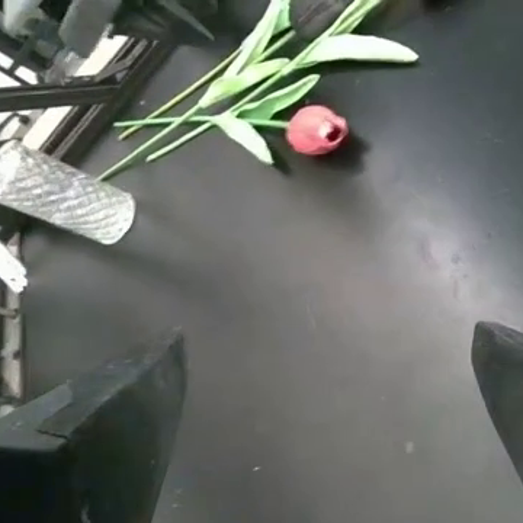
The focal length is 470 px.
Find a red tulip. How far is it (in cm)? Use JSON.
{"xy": [318, 130], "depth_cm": 30.3}
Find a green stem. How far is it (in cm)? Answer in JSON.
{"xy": [221, 67], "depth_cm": 45.3}
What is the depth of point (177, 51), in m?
0.520
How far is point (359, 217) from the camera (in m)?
0.298
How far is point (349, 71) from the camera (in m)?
0.347
